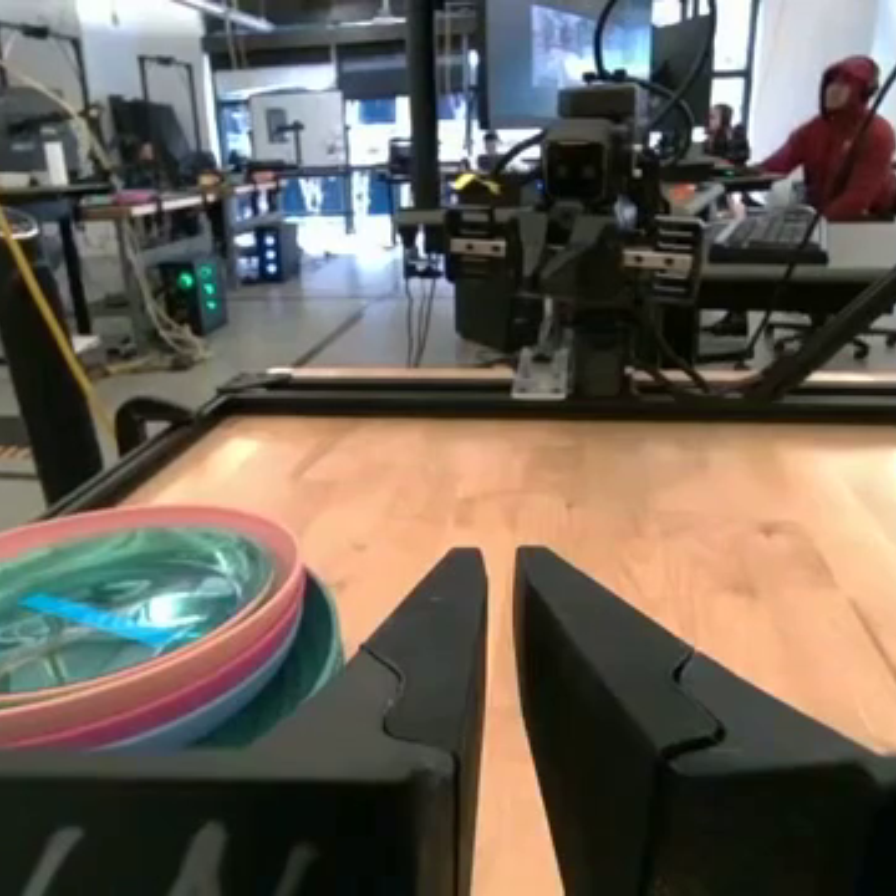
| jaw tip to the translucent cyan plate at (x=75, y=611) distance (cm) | 31.3 |
